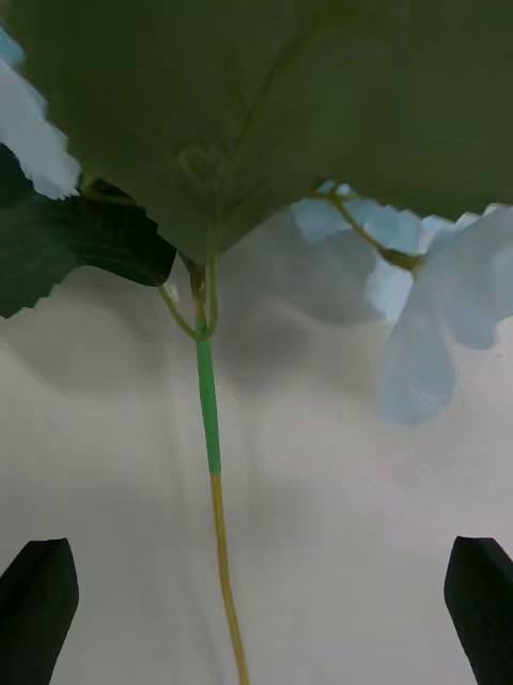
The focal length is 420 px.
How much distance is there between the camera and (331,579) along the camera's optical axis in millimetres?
155

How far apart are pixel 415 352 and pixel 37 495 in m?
0.154

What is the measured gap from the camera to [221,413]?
0.157 meters

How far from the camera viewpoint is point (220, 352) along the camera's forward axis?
156 millimetres

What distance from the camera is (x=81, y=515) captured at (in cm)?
16.3

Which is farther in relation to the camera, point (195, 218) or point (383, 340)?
point (383, 340)

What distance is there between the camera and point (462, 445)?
0.149 m

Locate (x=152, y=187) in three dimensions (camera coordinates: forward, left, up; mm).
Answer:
(95, 22, 35)

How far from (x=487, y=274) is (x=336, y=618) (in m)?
0.137

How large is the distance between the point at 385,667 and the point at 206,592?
0.235ft

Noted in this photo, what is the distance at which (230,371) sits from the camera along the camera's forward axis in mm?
156

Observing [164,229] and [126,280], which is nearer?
[164,229]

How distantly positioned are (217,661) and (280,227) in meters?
0.167

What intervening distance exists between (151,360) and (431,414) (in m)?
0.104

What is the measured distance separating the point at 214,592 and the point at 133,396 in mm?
81

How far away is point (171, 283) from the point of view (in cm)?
15.6

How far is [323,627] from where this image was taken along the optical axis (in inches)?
6.14

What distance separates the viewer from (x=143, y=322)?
0.519 feet

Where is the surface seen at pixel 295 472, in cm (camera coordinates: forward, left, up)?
(15.5, -1.6, -4.7)

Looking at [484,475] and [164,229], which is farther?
[484,475]

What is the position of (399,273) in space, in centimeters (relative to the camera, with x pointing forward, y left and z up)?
(14.9, -5.2, 2.5)
